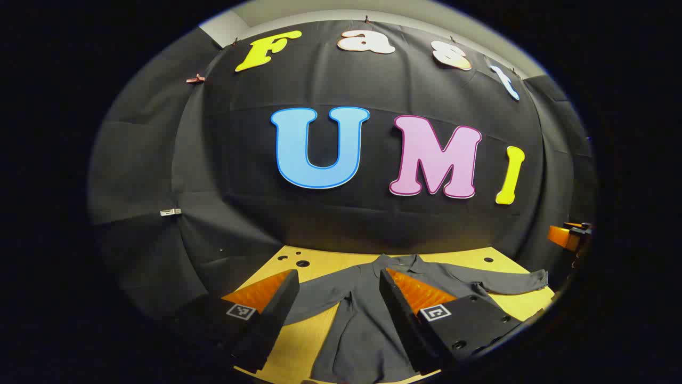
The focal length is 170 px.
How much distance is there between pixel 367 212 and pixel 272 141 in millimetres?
450

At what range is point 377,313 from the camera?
33.2cm

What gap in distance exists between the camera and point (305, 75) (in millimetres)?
472

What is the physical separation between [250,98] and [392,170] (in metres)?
0.633

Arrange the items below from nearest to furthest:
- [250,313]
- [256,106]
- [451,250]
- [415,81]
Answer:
1. [250,313]
2. [415,81]
3. [256,106]
4. [451,250]

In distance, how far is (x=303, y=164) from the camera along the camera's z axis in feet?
1.823

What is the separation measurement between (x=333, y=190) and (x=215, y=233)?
572 mm

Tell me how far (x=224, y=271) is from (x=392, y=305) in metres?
0.824

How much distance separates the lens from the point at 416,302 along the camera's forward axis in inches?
3.27

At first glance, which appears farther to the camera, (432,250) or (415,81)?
(432,250)

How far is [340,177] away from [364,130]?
0.638 ft

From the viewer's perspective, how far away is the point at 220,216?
61.9 centimetres

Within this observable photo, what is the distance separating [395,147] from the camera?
1.678 ft

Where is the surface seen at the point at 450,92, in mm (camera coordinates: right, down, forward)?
(403, -432, 417)

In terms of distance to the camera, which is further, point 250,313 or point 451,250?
point 451,250

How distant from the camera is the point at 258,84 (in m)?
0.486

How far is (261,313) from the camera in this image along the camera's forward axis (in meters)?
0.069

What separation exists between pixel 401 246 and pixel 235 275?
78.1 centimetres

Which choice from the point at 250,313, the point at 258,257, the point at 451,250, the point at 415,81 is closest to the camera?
the point at 250,313

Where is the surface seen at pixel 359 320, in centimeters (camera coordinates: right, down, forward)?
(4.5, 34.7, 31.2)

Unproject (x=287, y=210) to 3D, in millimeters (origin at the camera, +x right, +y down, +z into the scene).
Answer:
(-206, 64, 640)

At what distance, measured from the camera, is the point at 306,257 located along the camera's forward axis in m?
0.661

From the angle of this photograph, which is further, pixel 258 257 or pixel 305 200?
pixel 258 257
